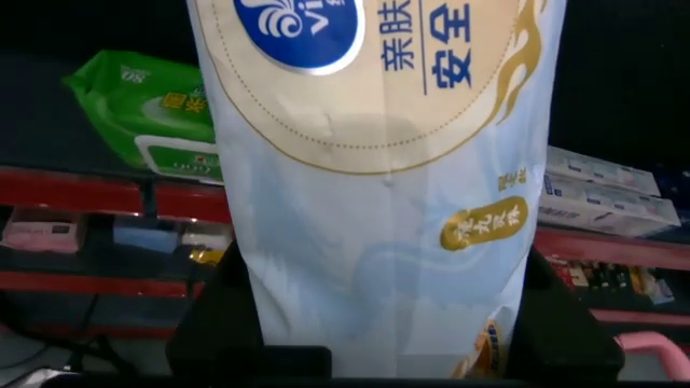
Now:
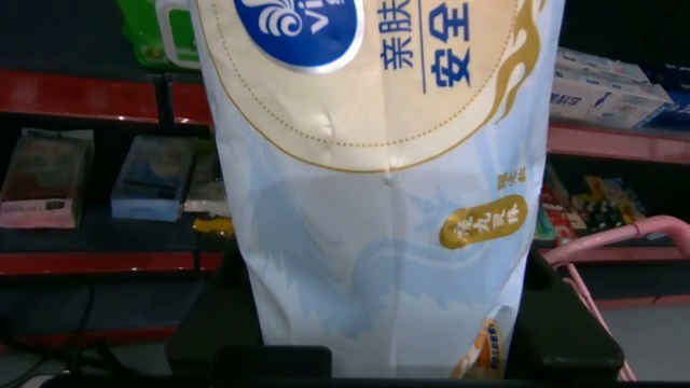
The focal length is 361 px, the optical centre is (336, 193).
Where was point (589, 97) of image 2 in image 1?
[588, 214]
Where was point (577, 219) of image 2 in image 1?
[579, 275]
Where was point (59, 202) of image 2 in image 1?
[65, 226]
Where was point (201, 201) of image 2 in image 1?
[198, 234]
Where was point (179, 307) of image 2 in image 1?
[178, 311]
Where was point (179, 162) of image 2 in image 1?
hidden
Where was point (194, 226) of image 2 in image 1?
[191, 256]
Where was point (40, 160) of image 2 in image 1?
hidden
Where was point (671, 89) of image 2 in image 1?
[681, 207]
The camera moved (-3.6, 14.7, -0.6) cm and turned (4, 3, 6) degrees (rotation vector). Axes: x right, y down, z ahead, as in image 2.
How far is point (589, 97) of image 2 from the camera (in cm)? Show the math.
In image 1: (588, 214)
Lens distortion: small
With the camera's turn undone = (588, 214) rotated by (-4, -3, -6) degrees = (564, 213)
Parallax in y = 213 - 97 = 116 px
Pixels from centre = 213 - 193 = 20 px
Depth = (focal length * move down - pixels from centre * move ahead) / parallax = (361 * 14.7 - 20 * (-0.6)) / 116 = (5306.7 - (-12)) / 116 = 5318.7 / 116 = 45.9 cm
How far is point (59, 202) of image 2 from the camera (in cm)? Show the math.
In image 1: (65, 226)
Lens distortion: small
With the camera's turn undone = (65, 226) rotated by (-4, -3, -6) degrees = (37, 284)
Parallax in y = 284 - 202 = 82 px
Pixels from centre = 284 - 193 = 91 px
Depth = (focal length * move down - pixels from centre * move ahead) / parallax = (361 * 14.7 - 91 * (-0.6)) / 82 = (5306.7 - (-54.6)) / 82 = 5361.3 / 82 = 65.4 cm
